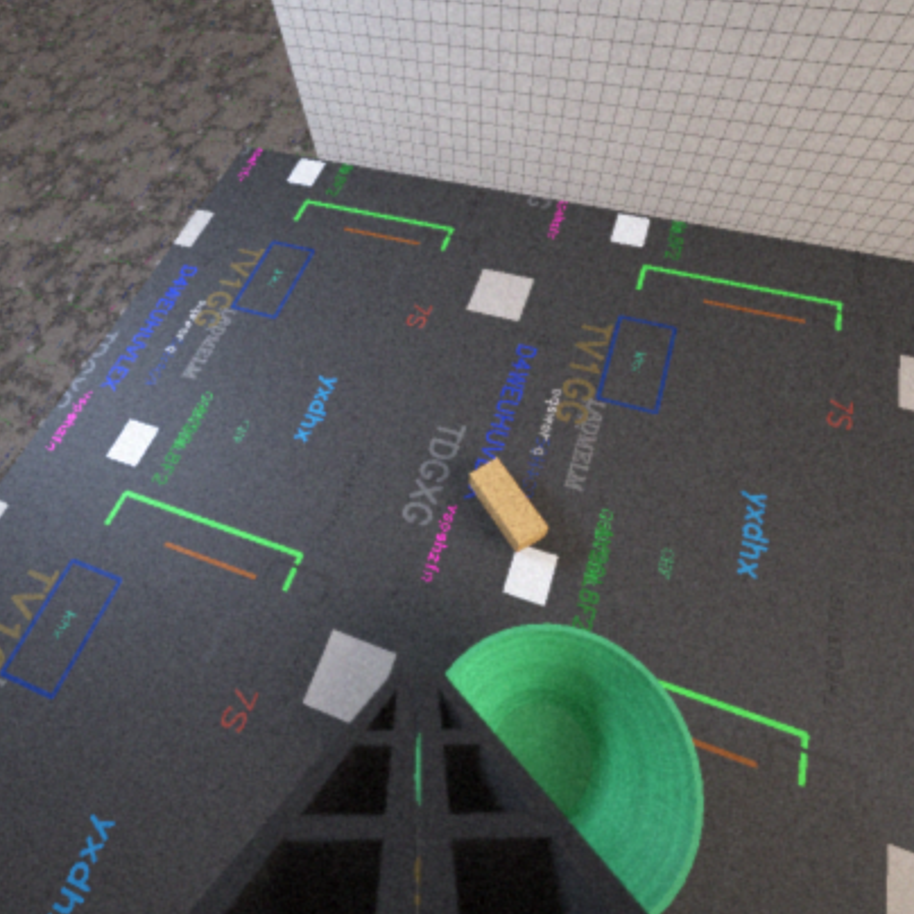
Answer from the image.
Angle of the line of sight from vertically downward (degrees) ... 26 deg
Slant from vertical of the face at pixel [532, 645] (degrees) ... 33 deg
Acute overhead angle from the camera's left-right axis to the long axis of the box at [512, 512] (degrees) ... 58 deg
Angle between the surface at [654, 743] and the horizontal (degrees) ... 57 deg
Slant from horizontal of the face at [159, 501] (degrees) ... 0 deg
